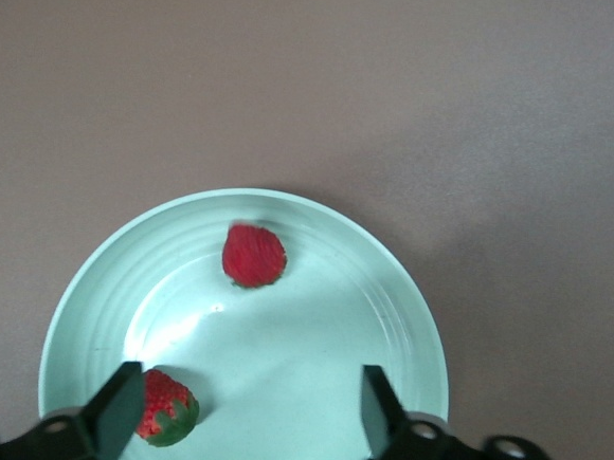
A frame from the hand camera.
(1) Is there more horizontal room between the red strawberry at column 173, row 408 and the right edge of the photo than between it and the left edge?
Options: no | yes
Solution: yes
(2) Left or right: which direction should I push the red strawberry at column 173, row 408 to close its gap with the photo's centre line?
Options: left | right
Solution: right
